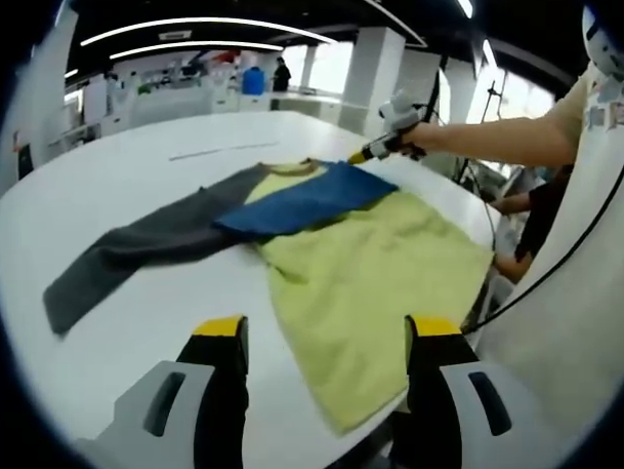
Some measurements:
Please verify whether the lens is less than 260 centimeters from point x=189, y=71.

no

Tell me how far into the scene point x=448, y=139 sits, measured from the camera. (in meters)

0.321 meters

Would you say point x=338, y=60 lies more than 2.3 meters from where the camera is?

yes

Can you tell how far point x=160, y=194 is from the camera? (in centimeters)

30.4 centimeters

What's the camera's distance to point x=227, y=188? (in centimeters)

34.2 centimeters

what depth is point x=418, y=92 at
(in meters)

3.535 meters

